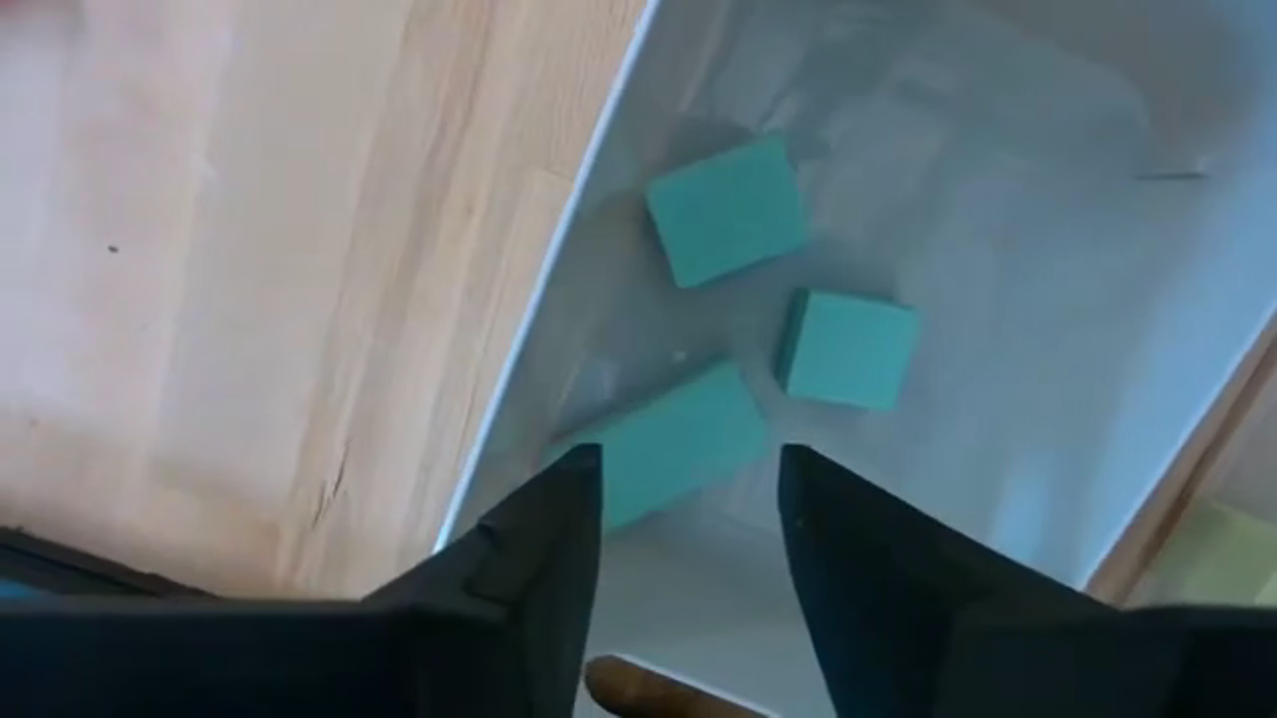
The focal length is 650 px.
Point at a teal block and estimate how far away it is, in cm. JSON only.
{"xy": [725, 202], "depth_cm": 16.5}
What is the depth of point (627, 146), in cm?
18.2
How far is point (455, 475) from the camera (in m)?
0.21
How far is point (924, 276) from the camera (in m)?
0.18
